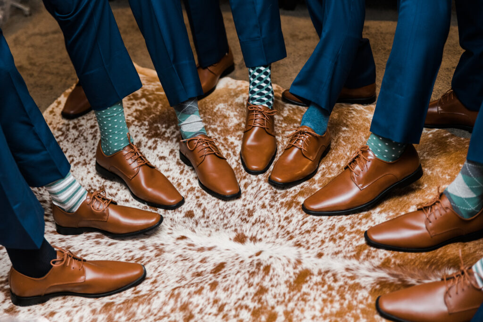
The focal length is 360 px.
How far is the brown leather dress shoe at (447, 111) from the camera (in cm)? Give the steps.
Edge pixels: (427, 112), (478, 112)
Physical span across the line of sight ≈ 18.8 cm
Span in pixels = 478 - 427 = 51 px
Distance = focal length * physical span / span in pixels = 360 * 18.8 / 51 = 132.7 cm
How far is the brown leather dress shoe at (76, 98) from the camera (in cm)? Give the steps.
Edge pixels: (76, 84), (89, 112)
Physical span across the line of sight ≈ 13.9 cm
Span in pixels = sqrt((89 - 76)^2 + (112 - 84)^2) = 31 px
Distance = focal length * physical span / span in pixels = 360 * 13.9 / 31 = 161.4 cm
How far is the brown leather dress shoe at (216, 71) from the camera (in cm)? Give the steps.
Edge pixels: (229, 49), (199, 99)
Physical span across the line of sight ≈ 28.1 cm
Span in pixels = sqrt((229 - 199)^2 + (99 - 49)^2) = 58 px
Distance = focal length * physical span / span in pixels = 360 * 28.1 / 58 = 174.4 cm
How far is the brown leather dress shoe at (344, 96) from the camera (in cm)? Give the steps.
Edge pixels: (282, 100), (376, 93)
Physical span across the line of sight ≈ 39.4 cm
Span in pixels = sqrt((376 - 282)^2 + (100 - 93)^2) = 94 px
Distance = focal length * physical span / span in pixels = 360 * 39.4 / 94 = 150.9 cm
